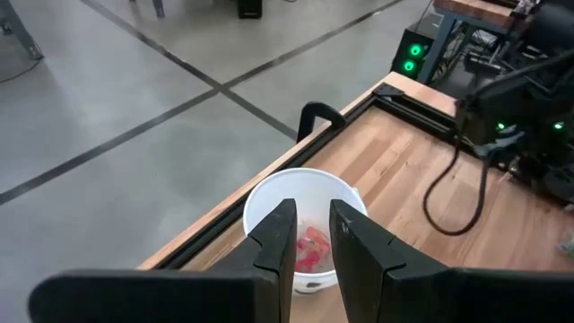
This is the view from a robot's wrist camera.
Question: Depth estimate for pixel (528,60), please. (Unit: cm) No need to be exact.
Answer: Approx. 32cm

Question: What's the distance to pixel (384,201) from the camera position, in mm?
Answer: Approx. 506mm

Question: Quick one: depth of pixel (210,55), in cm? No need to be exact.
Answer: Approx. 258cm

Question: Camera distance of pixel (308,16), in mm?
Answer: Approx. 3311mm

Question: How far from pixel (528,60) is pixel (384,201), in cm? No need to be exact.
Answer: Approx. 28cm

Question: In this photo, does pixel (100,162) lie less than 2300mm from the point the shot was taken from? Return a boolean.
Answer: True

